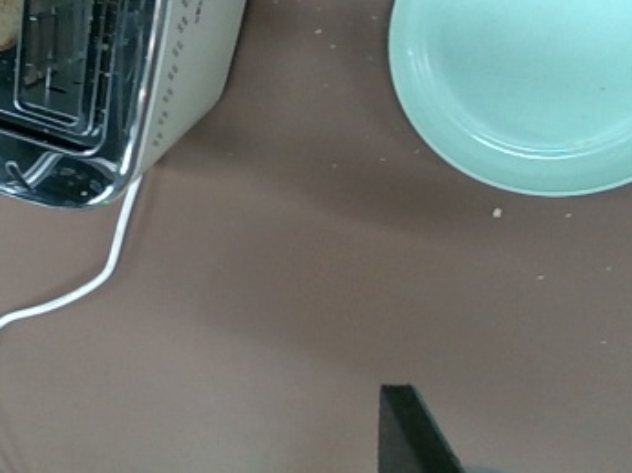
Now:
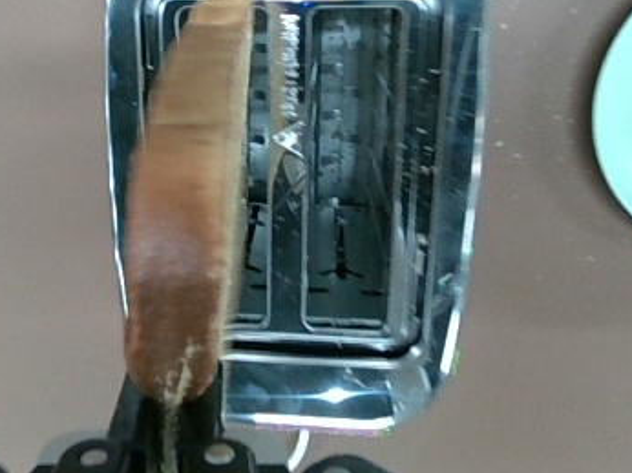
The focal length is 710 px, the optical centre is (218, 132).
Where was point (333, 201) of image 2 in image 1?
[57, 5]
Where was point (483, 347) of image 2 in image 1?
[277, 219]
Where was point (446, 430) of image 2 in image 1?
[235, 285]
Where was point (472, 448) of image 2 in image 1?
[254, 307]
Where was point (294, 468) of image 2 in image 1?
[106, 285]
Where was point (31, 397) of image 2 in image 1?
out of view
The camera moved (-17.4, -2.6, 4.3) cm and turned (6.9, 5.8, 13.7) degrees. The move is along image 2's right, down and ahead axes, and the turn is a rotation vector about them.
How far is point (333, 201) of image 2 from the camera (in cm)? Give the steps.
In image 1: (57, 5)
Lens distortion: small
Corrected for the turn = (57, 5) rotated by (-6.9, -5.8, -13.7) degrees = (-34, 140)
Disparity in x = -34 − 333 = -367 px
Pixels from centre = -34 − 218 = -252 px
Depth = (focal length × move right − pixels from centre × move ahead) / disparity = (710 × (-17.4) − (-252) × 4.3) / (-367) = (-12354 − (-1083.6)) / (-367) = -11270.4 / (-367) = 30.7 cm
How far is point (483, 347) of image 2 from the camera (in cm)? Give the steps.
In image 1: (277, 219)
Lens distortion: small
Corrected for the turn = (277, 219) rotated by (-6.9, -5.8, -13.7) degrees = (236, 298)
Disparity in x = 236 − 483 = -247 px
Pixels from centre = 236 − 218 = 18 px
Depth = (focal length × move right − pixels from centre × move ahead) / disparity = (710 × (-17.4) − 18 × 4.3) / (-247) = (-12354 − 77.4) / (-247) = -12431.4 / (-247) = 50.3 cm
